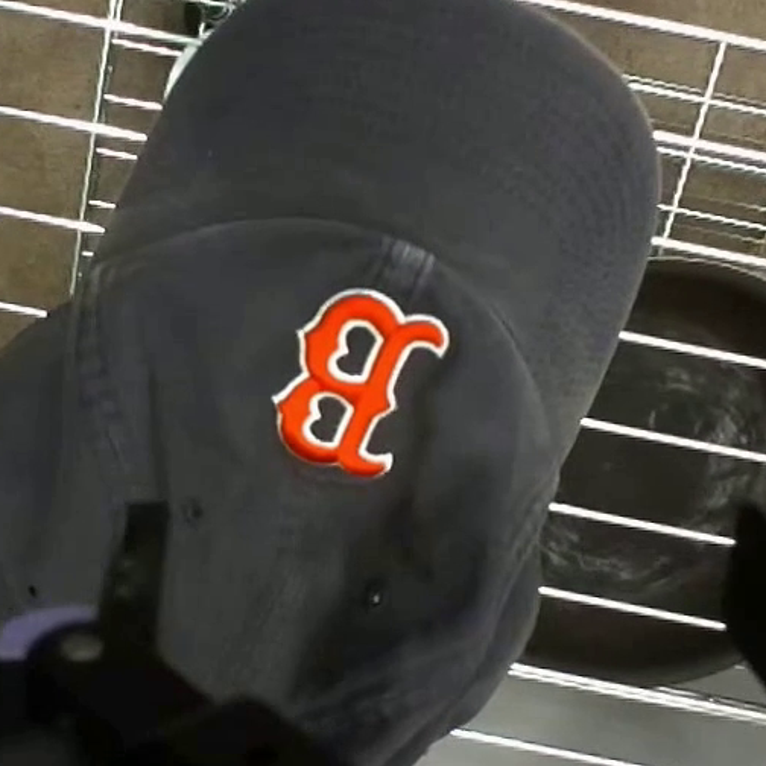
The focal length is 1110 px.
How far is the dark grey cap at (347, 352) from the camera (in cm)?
32.7
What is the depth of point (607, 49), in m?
1.27
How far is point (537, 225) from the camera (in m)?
0.31
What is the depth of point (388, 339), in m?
0.30
